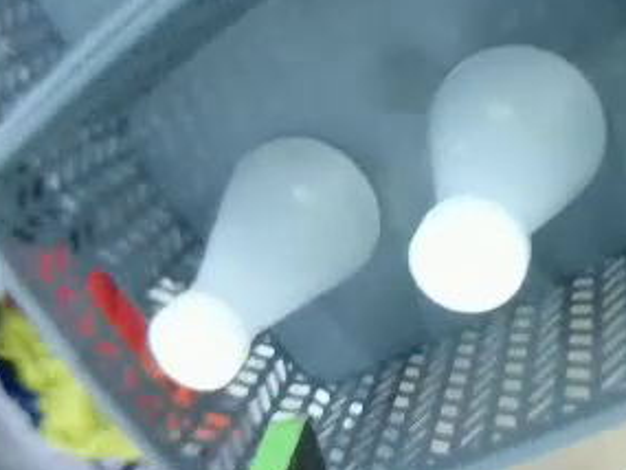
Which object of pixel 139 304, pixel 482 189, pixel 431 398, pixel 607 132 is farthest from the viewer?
pixel 139 304

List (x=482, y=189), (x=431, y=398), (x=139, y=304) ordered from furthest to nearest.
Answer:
(x=139, y=304) > (x=431, y=398) > (x=482, y=189)

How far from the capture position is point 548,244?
392 millimetres

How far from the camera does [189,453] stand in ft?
1.293

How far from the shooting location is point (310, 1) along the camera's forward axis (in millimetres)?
382

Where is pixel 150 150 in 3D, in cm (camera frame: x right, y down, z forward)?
(-9.5, -4.8, 45.4)

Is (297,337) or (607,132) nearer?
(607,132)

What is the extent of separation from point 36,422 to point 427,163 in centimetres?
148.4

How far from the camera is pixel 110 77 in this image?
327 mm

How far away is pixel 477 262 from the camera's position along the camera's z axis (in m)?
0.255

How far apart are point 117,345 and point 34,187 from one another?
0.291 feet

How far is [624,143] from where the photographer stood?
0.356 metres

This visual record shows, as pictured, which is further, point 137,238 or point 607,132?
point 137,238

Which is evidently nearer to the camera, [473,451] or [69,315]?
[473,451]

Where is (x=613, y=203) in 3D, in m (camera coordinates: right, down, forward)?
(0.146, -0.015, 0.370)

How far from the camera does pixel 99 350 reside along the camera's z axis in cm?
38.4

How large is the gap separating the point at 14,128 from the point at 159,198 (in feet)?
0.460

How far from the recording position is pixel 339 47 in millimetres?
386

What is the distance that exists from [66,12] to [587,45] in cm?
28.6

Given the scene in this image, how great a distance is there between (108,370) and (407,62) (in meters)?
0.208

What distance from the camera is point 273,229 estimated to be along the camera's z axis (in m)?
0.354

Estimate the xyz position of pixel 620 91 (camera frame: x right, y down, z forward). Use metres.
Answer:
(0.141, -0.067, 0.345)

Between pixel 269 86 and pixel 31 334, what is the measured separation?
1276 mm
